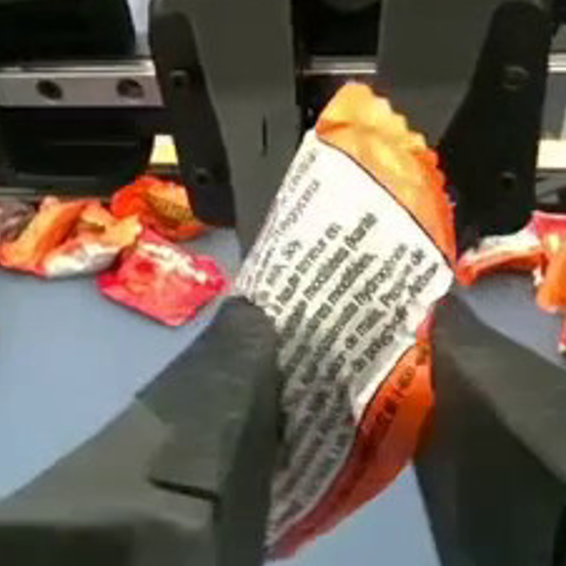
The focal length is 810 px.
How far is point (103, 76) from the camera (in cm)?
18.3
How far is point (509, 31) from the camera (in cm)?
14.4
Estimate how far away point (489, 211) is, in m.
0.169
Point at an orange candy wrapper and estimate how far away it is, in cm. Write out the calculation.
Position in the image: (346, 274)
Endpoints: (301, 543), (374, 96)
Span in pixels = √((374 − 301)² + (543 − 96)²) = 453 px
Actual span ≈ 5.8 cm
Depth = focal length × actual span ÷ span in pixels = 810 × 5.8 ÷ 453 = 10.4 cm
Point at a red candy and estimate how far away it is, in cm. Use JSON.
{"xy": [164, 281], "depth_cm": 50.8}
